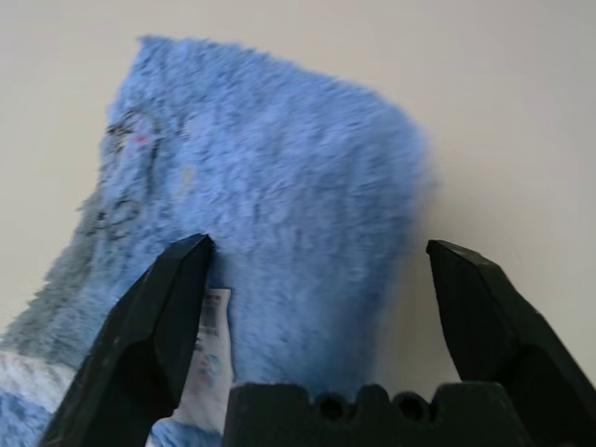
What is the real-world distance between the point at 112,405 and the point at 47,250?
0.106 meters

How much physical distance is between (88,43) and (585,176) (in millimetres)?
231

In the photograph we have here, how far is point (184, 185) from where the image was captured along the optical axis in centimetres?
11.9

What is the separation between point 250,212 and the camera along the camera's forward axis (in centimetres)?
11.2

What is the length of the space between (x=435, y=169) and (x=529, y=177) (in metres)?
0.043

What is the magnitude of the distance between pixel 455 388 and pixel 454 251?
0.050 meters

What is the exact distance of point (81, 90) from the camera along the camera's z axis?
6.24 inches

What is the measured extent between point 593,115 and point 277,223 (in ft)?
0.540

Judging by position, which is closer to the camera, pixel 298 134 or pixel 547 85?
pixel 298 134

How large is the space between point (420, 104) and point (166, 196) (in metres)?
0.119

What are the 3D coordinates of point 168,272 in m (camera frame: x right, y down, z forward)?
(-0.030, 0.012, 0.088)

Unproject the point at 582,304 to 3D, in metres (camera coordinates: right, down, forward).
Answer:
(0.121, 0.034, 0.151)

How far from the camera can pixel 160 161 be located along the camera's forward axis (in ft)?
0.405

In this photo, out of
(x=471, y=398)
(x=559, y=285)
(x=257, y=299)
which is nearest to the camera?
(x=471, y=398)

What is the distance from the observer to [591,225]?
0.520 feet

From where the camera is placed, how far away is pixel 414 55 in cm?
17.2

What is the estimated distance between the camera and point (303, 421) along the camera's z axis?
0.056m

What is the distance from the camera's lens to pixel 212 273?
112 mm

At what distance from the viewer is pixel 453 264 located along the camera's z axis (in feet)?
0.339

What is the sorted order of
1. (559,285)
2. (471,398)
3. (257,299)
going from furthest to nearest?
1. (559,285)
2. (257,299)
3. (471,398)

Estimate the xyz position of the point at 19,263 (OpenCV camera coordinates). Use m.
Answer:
(-0.107, 0.015, 0.141)

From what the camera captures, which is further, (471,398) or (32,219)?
(32,219)

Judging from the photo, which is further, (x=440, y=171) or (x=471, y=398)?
(x=440, y=171)
